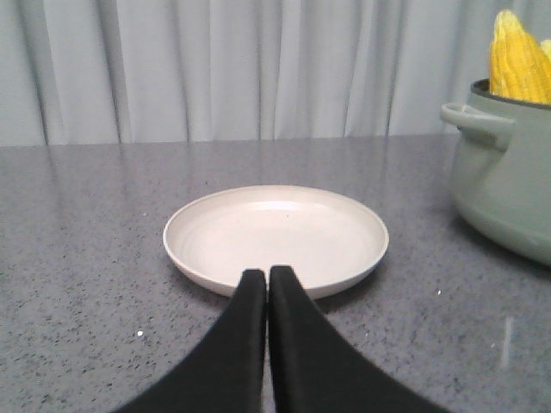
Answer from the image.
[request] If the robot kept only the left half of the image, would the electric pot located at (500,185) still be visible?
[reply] no
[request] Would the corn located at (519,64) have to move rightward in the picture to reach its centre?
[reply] no
